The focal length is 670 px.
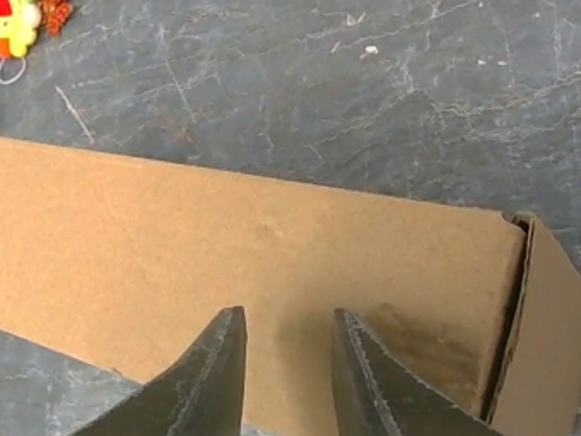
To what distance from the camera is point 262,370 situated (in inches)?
6.14

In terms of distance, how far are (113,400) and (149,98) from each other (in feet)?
0.650

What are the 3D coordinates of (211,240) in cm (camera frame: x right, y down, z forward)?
(-2.0, 0.6, 17.3)

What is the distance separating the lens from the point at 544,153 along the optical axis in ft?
1.044

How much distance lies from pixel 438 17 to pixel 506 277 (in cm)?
25.7

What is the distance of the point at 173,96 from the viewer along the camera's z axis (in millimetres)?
442

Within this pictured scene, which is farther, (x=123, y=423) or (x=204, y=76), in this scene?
(x=204, y=76)

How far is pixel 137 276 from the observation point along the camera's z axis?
0.596ft

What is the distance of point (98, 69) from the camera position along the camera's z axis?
0.484 metres

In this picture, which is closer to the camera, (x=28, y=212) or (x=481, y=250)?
(x=481, y=250)

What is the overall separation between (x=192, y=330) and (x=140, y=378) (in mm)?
20

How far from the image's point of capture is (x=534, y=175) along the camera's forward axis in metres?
0.318

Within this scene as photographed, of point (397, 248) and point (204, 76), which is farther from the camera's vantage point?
point (204, 76)

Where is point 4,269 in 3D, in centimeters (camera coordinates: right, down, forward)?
(-9.0, 1.6, 20.9)

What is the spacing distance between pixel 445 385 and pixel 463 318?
0.57 inches

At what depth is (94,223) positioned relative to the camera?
195 millimetres

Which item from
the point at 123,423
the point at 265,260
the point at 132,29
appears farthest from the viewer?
the point at 132,29

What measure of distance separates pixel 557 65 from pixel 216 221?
22.5cm

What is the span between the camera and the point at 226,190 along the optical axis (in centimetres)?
17.5

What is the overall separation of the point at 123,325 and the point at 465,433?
0.120 meters

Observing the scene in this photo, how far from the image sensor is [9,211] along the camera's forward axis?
215 mm

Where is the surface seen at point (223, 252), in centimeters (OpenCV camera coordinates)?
(-1.7, 0.9, 17.0)

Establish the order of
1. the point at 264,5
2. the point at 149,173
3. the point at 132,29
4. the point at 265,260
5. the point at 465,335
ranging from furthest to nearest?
the point at 132,29 → the point at 264,5 → the point at 149,173 → the point at 265,260 → the point at 465,335
